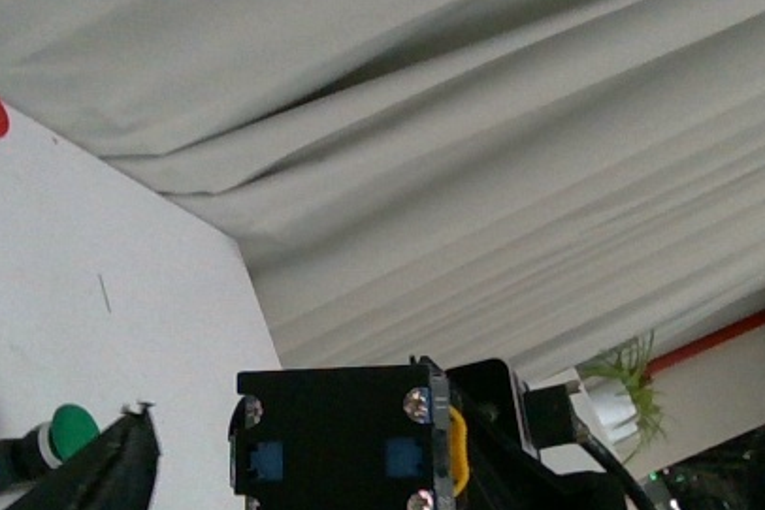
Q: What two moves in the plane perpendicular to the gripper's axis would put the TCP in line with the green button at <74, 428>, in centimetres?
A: Left by 17.1 centimetres and down by 21.2 centimetres
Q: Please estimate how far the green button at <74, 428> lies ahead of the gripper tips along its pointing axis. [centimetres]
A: Approximately 22.9 centimetres
